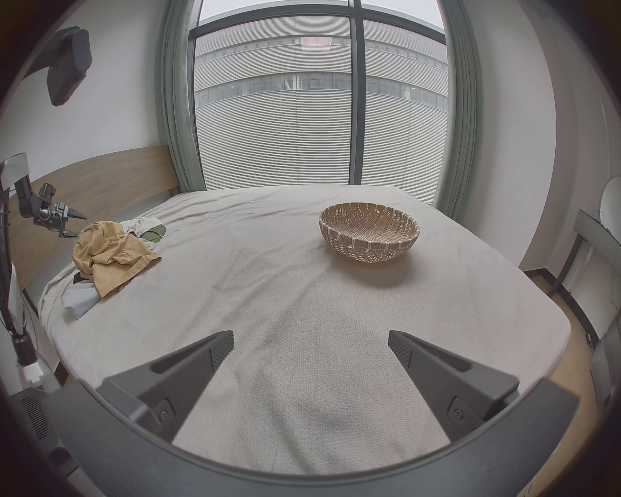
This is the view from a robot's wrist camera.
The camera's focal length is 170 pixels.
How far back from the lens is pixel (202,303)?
297 millimetres
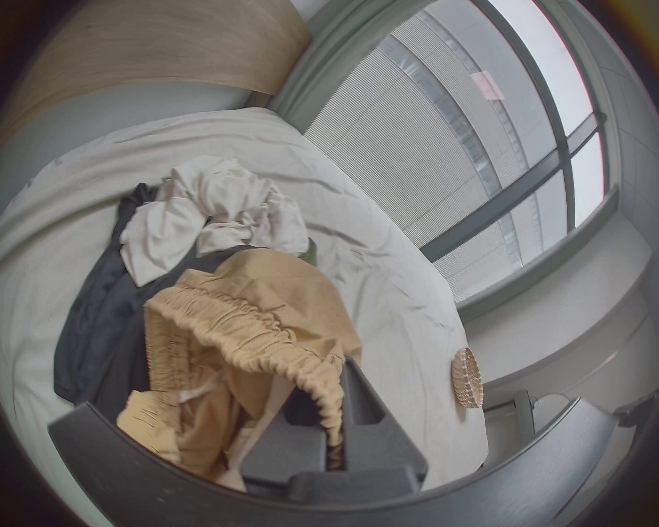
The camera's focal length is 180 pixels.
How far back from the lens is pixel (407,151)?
988 millimetres
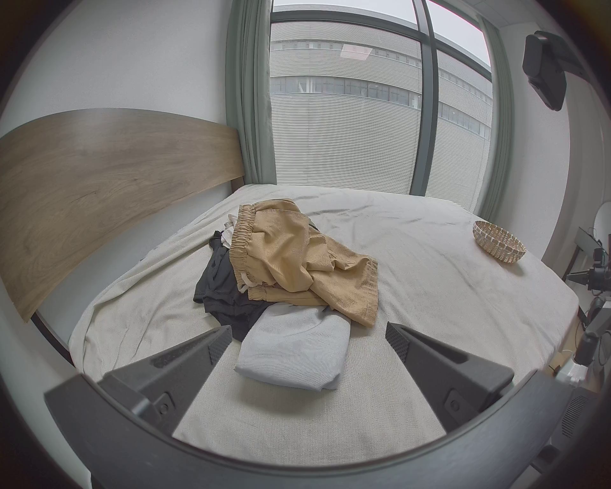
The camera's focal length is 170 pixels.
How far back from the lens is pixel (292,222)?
288 millimetres
